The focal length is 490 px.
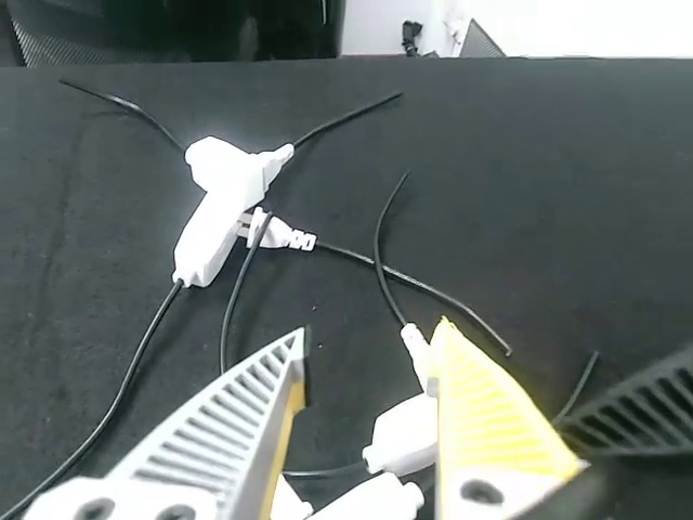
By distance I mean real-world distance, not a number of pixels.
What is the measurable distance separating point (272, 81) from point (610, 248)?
27.8 cm

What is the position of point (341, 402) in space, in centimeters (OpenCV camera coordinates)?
(0.3, 7.1, 23.5)

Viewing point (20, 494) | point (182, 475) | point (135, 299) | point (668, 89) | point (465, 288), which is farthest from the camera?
point (668, 89)

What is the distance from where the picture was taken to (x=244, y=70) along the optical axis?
1.326 ft

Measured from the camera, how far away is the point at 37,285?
0.259 metres

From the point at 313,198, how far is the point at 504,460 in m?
0.252

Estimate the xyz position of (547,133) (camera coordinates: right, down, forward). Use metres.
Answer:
(0.172, -0.098, 0.400)

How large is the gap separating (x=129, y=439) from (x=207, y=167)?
0.155m

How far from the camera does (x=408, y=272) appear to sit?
0.292m

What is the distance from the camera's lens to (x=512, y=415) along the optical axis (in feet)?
0.306

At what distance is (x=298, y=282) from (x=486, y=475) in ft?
0.678

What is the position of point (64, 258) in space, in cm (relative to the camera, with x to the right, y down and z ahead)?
(-14.8, 0.2, 27.2)

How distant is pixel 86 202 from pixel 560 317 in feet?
0.943

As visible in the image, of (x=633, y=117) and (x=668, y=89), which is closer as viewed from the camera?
(x=633, y=117)

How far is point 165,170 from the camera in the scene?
1.057ft

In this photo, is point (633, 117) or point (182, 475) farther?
point (633, 117)

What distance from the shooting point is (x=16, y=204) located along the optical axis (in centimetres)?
29.2

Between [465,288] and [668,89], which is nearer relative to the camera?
[465,288]

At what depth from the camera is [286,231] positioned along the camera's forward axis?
28.0 cm

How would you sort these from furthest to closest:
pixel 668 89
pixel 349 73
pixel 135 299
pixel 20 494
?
pixel 668 89
pixel 349 73
pixel 135 299
pixel 20 494

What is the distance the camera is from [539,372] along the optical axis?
0.258 metres

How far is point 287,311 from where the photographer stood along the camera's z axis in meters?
0.264

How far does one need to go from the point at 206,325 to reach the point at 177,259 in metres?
0.037
